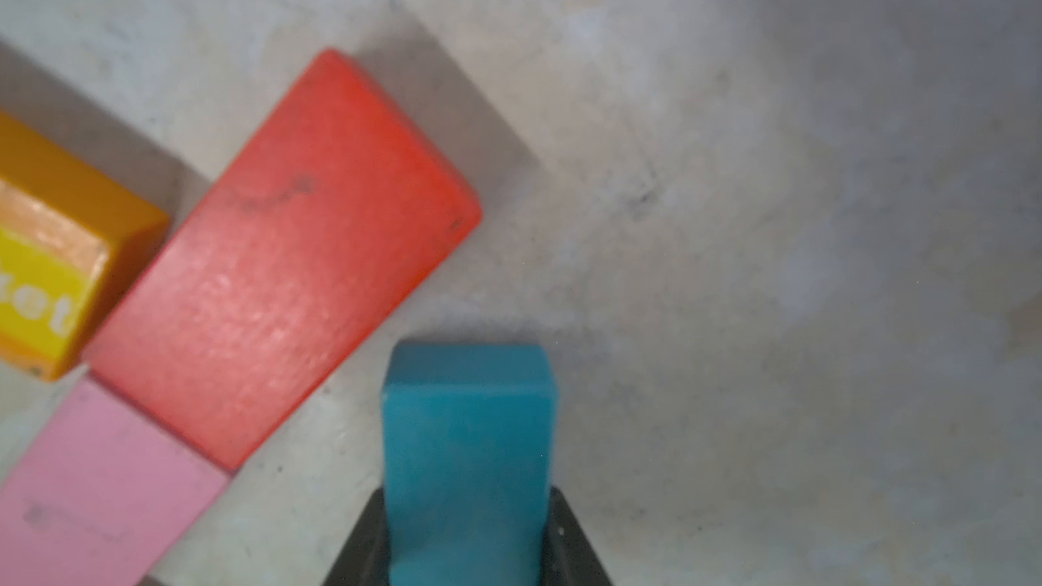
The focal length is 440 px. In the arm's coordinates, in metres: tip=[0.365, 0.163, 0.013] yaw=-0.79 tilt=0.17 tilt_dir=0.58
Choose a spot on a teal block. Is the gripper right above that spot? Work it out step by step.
Teal block: at (471, 398)
Where the gripper would land: (473, 490)
Offset right in the picture ≈ -0.002 m
Offset up in the picture ≈ 0.034 m
Picture right, in the arm's axes = (cos(yaw), sin(yaw)) = (cos(-0.79), sin(-0.79)) = (0.704, -0.710)
Picture up, in the arm's axes = (-sin(yaw), cos(yaw)) = (0.710, 0.704)
Move = offset right · picture right + offset up · picture up = -0.002 · (0.704, -0.710) + 0.034 · (0.710, 0.704) = (0.023, 0.025) m
Target = tip + move = (0.365, 0.163) + (0.023, 0.025) = (0.388, 0.188) m
Distance to move = √(0.023² + 0.025²) = 0.034 m
Lined up (within 0.02 m)? 0.034 ≥ 0.02, so no
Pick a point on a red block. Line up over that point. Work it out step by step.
Red block: at (337, 209)
Where the gripper would land: (473, 490)
Offset right in the picture ≈ -0.020 m
Offset up in the picture ≈ 0.062 m
Picture right, in the arm's axes = (cos(yaw), sin(yaw)) = (cos(-0.79), sin(-0.79)) = (0.704, -0.710)
Picture up, in the arm's axes = (-sin(yaw), cos(yaw)) = (0.710, 0.704)
Move = offset right · picture right + offset up · picture up = -0.020 · (0.704, -0.710) + 0.062 · (0.710, 0.704) = (0.030, 0.058) m
Target = tip + move = (0.365, 0.163) + (0.030, 0.058) = (0.395, 0.221) m
Distance to move = √(0.030² + 0.058²) = 0.065 m
Lined up before moving (within 0.02 m)? 0.065 ≥ 0.02, so no
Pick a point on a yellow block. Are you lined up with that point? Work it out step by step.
Yellow block: at (5, 242)
Where the gripper would land: (473, 490)
Offset right in the picture ≈ -0.067 m
Offset up in the picture ≈ 0.058 m
Picture right, in the arm's axes = (cos(yaw), sin(yaw)) = (cos(-0.79), sin(-0.79)) = (0.704, -0.710)
Picture up, in the arm's axes = (-sin(yaw), cos(yaw)) = (0.710, 0.704)
Move = offset right · picture right + offset up · picture up = -0.067 · (0.704, -0.710) + 0.058 · (0.710, 0.704) = (-0.006, 0.088) m
Target = tip + move = (0.365, 0.163) + (-0.006, 0.088) = (0.359, 0.251) m
Distance to move = √((-0.006)² + 0.088²) = 0.088 m
Lined up (within 0.02 m)? 0.088 ≥ 0.02, so no
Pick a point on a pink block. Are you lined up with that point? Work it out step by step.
Pink block: at (104, 492)
Where the gripper would land: (473, 490)
Offset right in the picture ≈ -0.063 m
Offset up in the picture ≈ 0.017 m
Picture right, in the arm's axes = (cos(yaw), sin(yaw)) = (cos(-0.79), sin(-0.79)) = (0.704, -0.710)
Picture up, in the arm's axes = (-sin(yaw), cos(yaw)) = (0.710, 0.704)
Move = offset right · picture right + offset up · picture up = -0.063 · (0.704, -0.710) + 0.017 · (0.710, 0.704) = (-0.032, 0.057) m
Target = tip + move = (0.365, 0.163) + (-0.032, 0.057) = (0.333, 0.220) m
Distance to move = √((-0.032)² + 0.057²) = 0.065 m
Lined up (within 0.02 m)? 0.065 ≥ 0.02, so no
